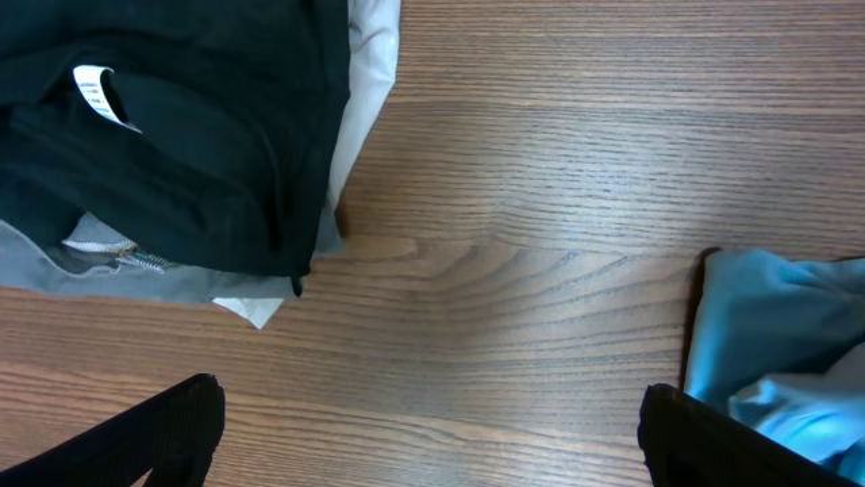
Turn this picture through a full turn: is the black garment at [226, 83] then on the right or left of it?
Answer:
left
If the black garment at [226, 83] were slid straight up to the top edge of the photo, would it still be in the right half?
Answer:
no
